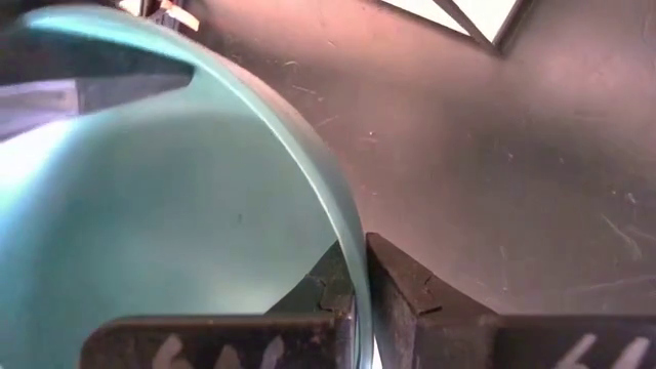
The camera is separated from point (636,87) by twenty-one centimetres.
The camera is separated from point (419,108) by twenty-nine centimetres.
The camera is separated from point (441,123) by twenty-eight centimetres.
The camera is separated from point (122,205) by fourteen centimetres.
